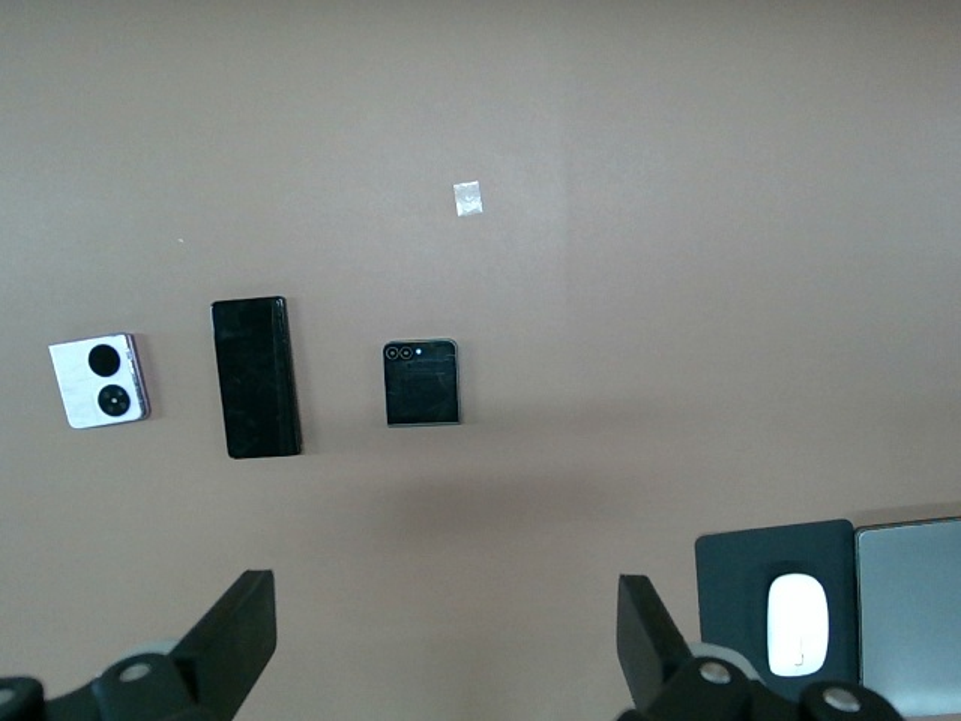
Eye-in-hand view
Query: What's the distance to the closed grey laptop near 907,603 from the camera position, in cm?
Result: 59.2 centimetres
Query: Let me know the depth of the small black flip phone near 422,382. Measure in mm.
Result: 574 millimetres
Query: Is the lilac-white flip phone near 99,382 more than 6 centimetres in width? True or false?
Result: True
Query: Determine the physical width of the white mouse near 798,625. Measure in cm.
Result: 6.2 centimetres
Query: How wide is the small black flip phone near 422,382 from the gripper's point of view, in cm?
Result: 7.3 centimetres
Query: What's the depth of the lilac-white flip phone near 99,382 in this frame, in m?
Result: 0.567 metres
